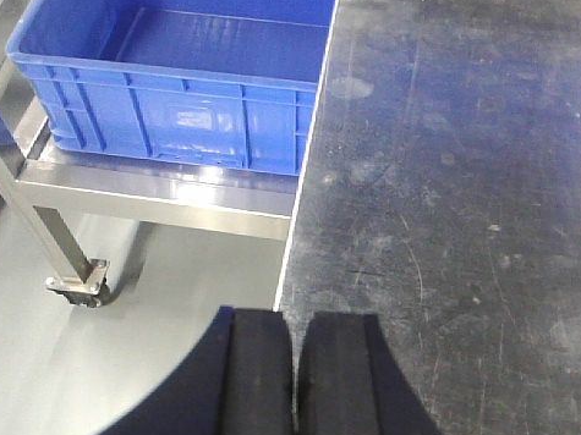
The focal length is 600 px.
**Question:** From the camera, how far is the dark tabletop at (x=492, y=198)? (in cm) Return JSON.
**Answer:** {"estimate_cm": 30.0}

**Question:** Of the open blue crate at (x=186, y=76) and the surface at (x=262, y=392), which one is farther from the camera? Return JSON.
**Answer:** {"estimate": "open blue crate at (x=186, y=76)"}

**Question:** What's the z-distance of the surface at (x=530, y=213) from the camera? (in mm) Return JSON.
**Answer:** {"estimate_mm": 295}

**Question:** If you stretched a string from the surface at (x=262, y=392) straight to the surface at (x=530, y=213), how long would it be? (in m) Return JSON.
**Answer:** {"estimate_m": 0.234}

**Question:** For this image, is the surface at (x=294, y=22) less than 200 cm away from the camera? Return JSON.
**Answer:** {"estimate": true}

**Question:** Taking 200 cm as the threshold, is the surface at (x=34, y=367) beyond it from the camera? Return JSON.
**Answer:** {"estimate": false}

